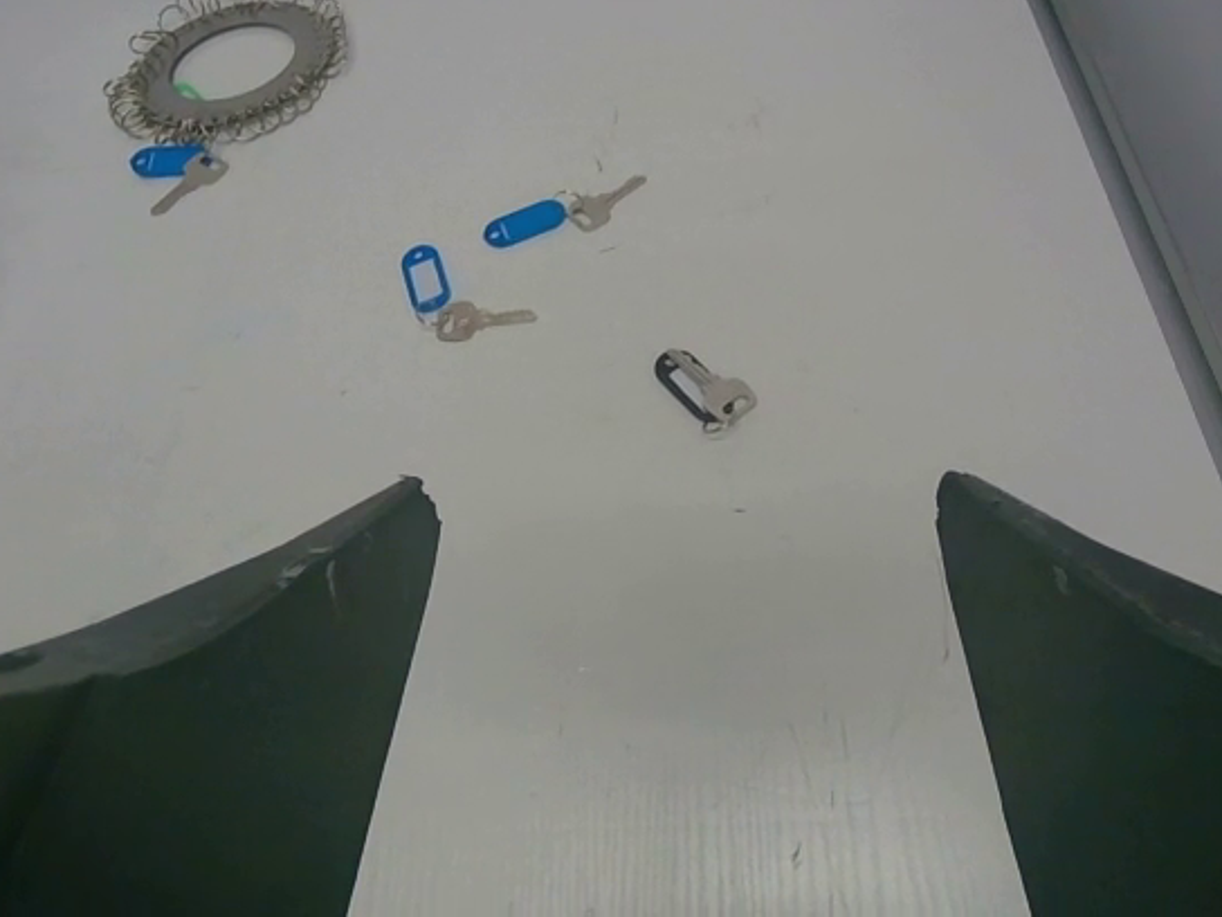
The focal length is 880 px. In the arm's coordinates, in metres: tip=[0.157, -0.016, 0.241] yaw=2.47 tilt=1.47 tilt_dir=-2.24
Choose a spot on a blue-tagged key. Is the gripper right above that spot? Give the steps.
Blue-tagged key: at (427, 286)
Where the gripper would land: (718, 761)
Gap right in the picture ≈ -0.154 m
Gap up in the picture ≈ 0.247 m
Picture right, in the arm's axes = (cos(yaw), sin(yaw)) = (cos(2.47), sin(2.47)) = (-0.783, 0.622)
Picture up, in the arm's axes = (-sin(yaw), cos(yaw)) = (-0.622, -0.783)
Move = gap right · picture right + gap up · picture up = -0.154 · (-0.783, 0.622) + 0.247 · (-0.622, -0.783) = (-0.033, -0.289) m
Goal = tip + move = (0.157, -0.016) + (-0.033, -0.289) = (0.124, -0.305) m
Distance to move = √((-0.033)² + (-0.289)²) = 0.291 m
Lined up (within 0.02 m)? 0.291 ≥ 0.02, so no
